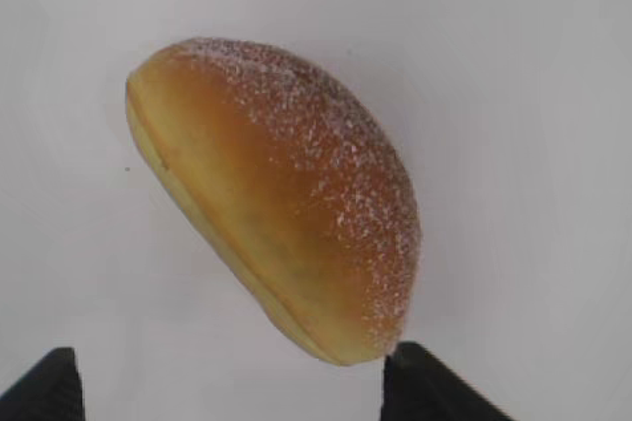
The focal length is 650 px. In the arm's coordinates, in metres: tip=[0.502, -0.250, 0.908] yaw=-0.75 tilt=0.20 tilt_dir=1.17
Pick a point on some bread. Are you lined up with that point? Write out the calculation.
Bread: pixel (287, 187)
Going straight down, the gripper lands at: (241, 263)
Error right in the picture ~ 0.013 m
Error up in the picture ~ 0.023 m
Picture right, in the arm's axes = (cos(yaw), sin(yaw)) = (cos(-0.75), sin(-0.75)) = (0.732, -0.682)
Picture up, in the arm's axes = (-sin(yaw), cos(yaw)) = (0.682, 0.732)
Move = error right * picture right + error up * picture up = 0.013 * (0.732, -0.682) + 0.023 * (0.682, 0.732) = (0.025, 0.008) m
New position = tip + move = (0.502, -0.250) + (0.025, 0.008) = (0.527, -0.242) m
Distance to move = sqrt(0.025**2 + 0.008**2) = 0.026 m
Lined up (within 0.02 m)? 0.026 >= 0.02, so no
